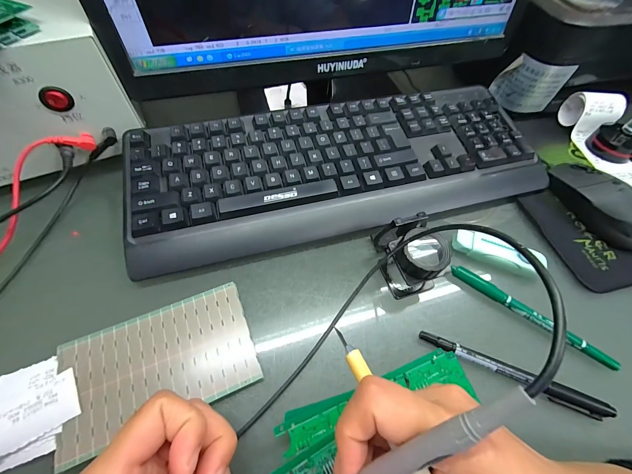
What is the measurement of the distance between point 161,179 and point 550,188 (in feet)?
1.375

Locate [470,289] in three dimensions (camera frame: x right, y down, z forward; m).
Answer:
(0.142, 0.048, 0.258)

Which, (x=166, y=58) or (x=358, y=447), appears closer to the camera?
(x=358, y=447)

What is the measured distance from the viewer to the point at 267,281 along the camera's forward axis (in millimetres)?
251

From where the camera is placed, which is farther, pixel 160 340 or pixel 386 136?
pixel 386 136

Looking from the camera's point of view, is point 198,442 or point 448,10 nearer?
point 198,442

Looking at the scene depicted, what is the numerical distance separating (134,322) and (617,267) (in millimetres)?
443

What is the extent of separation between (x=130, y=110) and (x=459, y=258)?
14.15 inches

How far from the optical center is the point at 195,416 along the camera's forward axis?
0.453ft

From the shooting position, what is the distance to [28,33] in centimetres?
21.4

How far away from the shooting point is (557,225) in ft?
0.990

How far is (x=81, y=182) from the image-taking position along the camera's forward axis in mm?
287

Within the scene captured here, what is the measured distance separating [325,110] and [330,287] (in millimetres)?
201

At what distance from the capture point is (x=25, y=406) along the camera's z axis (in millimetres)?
181

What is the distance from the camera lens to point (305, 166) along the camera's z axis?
11.05 inches

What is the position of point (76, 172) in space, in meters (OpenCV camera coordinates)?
(-0.241, -0.065, 0.281)

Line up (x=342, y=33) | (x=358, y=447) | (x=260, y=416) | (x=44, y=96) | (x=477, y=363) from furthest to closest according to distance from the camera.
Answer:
(x=342, y=33), (x=44, y=96), (x=477, y=363), (x=260, y=416), (x=358, y=447)

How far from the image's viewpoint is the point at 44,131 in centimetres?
25.6

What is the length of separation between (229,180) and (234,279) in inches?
3.69

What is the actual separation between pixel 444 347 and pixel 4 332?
357 millimetres

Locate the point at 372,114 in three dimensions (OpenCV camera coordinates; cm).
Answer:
(6.5, -14.0, 32.0)

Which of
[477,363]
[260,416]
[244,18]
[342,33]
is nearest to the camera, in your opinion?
[260,416]

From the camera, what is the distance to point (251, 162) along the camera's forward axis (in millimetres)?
277
